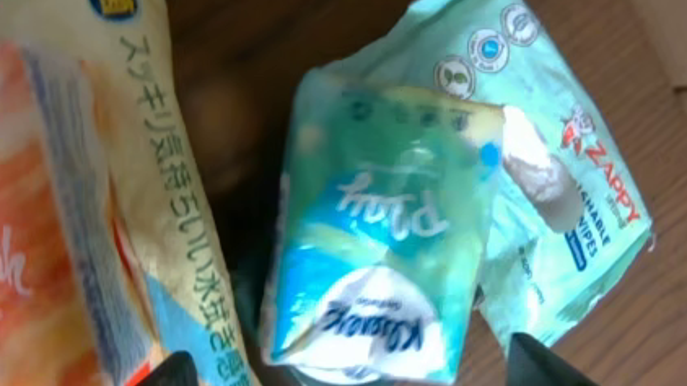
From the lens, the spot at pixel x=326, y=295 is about 13 centimeters away.
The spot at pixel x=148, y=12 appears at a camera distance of 13 centimeters.
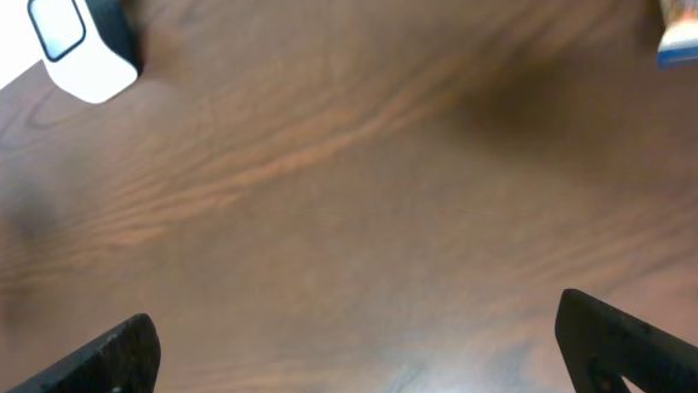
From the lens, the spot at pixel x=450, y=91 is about 31 centimeters away.
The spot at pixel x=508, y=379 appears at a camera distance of 26 centimeters.
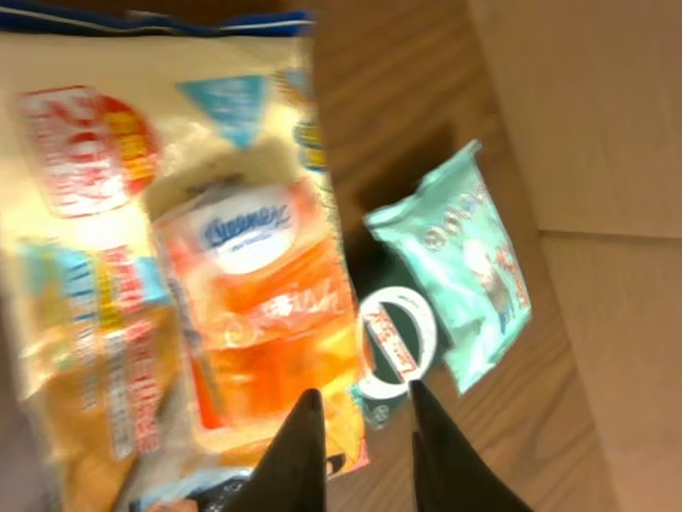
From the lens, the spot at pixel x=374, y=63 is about 24 centimeters away.
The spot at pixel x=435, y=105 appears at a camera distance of 27 centimeters.
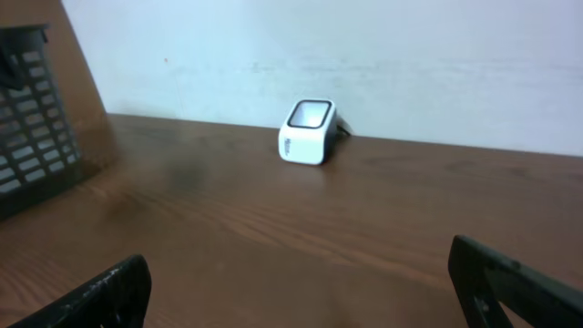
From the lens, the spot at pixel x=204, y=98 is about 78 centimeters away.
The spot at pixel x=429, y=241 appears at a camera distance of 35 centimeters.
